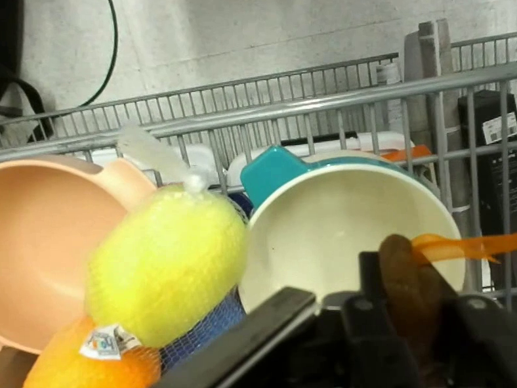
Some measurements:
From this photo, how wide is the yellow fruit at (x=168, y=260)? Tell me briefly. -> The physical width of the yellow fruit at (x=168, y=260) comes out to 8.0 cm.
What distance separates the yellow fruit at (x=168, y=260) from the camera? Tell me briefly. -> In this image, the depth of the yellow fruit at (x=168, y=260) is roughly 21.3 cm.
